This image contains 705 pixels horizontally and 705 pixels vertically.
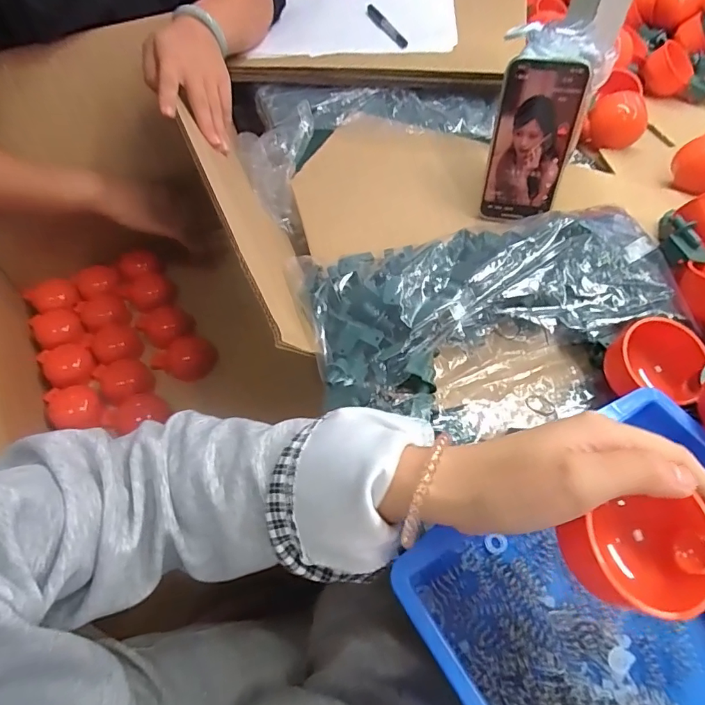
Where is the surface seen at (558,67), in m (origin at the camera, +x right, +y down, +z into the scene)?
(0.184, -0.254, 0.411)

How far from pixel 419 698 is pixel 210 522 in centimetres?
17.5

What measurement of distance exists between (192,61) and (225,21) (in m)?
0.209

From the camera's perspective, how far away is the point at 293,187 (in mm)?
555

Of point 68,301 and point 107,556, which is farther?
point 68,301

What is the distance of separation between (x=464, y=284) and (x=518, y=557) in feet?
0.685

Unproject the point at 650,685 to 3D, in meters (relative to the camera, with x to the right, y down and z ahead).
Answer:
(0.173, 0.193, 0.267)

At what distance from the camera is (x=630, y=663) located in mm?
274

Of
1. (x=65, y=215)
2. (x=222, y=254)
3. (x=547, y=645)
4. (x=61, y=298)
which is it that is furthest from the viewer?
(x=222, y=254)

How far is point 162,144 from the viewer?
0.728 m

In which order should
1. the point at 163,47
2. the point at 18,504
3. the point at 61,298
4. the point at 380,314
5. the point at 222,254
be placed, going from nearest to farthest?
the point at 18,504
the point at 380,314
the point at 163,47
the point at 61,298
the point at 222,254

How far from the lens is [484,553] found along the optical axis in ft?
1.015

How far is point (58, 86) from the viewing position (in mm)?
626

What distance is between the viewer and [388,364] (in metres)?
0.365

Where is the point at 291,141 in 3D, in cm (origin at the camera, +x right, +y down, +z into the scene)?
(-7.3, -25.1, 54.9)

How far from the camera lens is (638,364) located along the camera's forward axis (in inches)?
13.23

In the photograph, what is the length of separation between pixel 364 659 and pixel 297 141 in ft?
1.732

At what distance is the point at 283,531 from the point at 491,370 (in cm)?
22.6

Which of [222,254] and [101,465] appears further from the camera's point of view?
[222,254]

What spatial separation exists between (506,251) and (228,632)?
45.1 cm

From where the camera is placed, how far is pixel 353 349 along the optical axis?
384mm

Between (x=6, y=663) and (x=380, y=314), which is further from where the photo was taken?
(x=380, y=314)

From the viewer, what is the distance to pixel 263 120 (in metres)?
0.659
